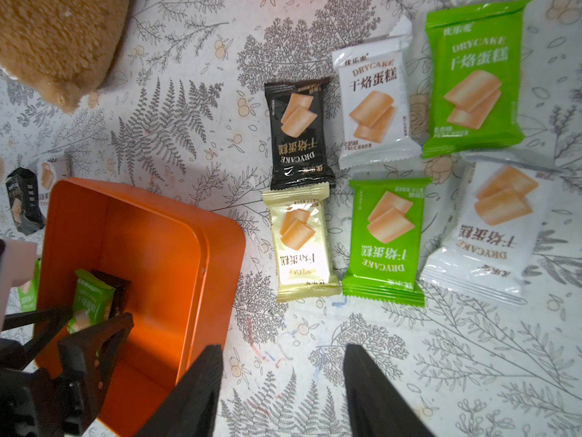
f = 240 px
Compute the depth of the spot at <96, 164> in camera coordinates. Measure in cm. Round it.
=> about 29 centimeters
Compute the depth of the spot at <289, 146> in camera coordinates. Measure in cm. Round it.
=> about 19 centimeters
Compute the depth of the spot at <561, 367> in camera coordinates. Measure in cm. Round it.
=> about 15 centimeters
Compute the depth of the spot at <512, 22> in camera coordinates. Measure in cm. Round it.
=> about 15 centimeters
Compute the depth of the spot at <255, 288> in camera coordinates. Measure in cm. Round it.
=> about 22 centimeters
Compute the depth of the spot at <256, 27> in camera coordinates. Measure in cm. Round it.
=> about 21 centimeters
